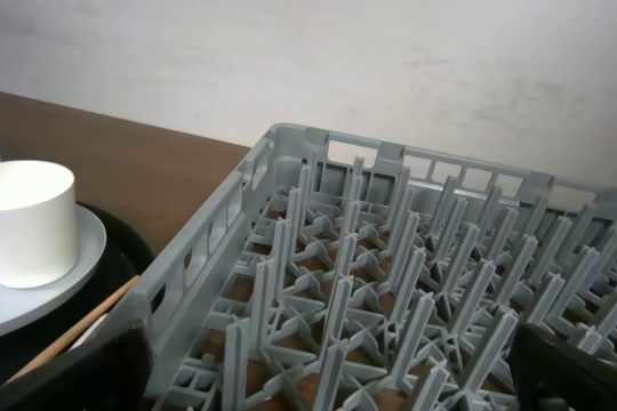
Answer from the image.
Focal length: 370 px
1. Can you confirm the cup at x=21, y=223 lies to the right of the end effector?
Nope
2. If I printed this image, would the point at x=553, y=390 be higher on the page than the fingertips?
Nope.
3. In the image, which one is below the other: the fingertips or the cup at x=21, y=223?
The fingertips.
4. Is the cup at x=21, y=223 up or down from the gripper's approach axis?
Down.
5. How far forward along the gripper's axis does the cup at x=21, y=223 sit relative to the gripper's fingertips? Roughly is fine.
6 inches.
